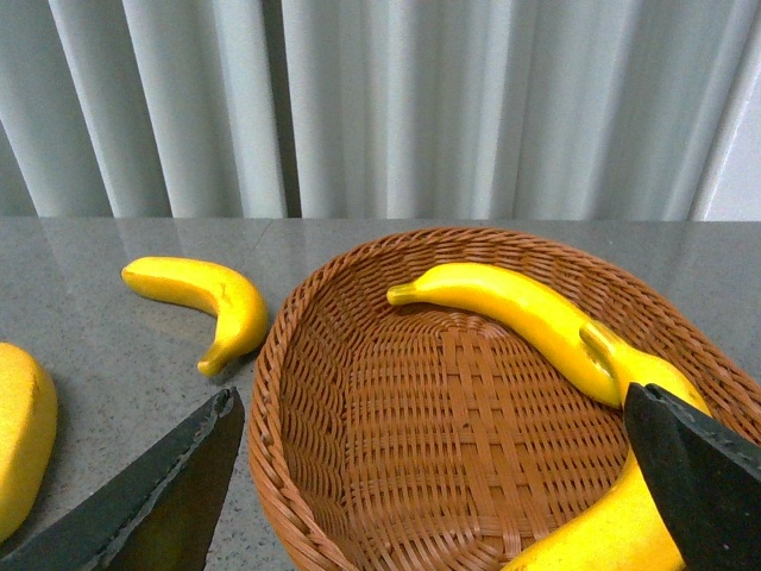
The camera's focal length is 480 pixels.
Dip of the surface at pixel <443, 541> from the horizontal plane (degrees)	5 degrees
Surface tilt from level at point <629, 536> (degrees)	12 degrees
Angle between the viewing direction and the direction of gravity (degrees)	61 degrees
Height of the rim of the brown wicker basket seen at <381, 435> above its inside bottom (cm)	5 cm
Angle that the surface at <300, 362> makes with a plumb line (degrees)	24 degrees
